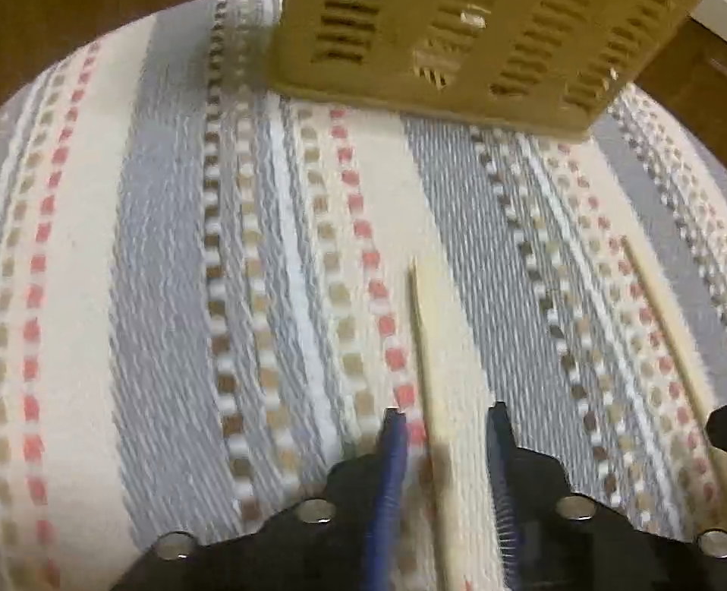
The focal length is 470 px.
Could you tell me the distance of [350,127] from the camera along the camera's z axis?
199 millimetres

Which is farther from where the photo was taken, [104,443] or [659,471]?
[659,471]

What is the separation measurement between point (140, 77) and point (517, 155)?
190 mm

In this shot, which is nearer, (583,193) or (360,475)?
(360,475)

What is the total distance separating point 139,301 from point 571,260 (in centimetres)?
17.5

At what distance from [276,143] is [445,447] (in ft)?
0.441

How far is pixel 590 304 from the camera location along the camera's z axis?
18.4cm

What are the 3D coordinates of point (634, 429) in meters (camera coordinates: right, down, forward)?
(0.107, 0.055, 0.160)

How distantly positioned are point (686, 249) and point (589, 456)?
0.152m

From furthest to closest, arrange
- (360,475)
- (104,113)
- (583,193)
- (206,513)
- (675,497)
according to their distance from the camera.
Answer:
(583,193) → (104,113) → (675,497) → (206,513) → (360,475)

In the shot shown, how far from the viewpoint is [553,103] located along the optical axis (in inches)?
8.24

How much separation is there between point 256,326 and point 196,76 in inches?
5.12

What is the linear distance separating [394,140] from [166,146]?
0.099 m

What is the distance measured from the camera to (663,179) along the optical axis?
24.8 cm

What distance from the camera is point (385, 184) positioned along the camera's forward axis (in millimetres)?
188

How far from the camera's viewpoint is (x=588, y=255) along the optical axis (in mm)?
197

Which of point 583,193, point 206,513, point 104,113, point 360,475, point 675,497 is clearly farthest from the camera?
point 583,193

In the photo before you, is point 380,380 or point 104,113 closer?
point 380,380

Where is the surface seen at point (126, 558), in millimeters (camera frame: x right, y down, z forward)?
(-71, 72, 106)

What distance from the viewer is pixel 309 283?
0.525 ft

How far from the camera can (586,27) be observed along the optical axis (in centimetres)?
16.5

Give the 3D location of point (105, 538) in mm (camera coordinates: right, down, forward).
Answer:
(-78, 67, 107)

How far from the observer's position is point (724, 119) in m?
0.576
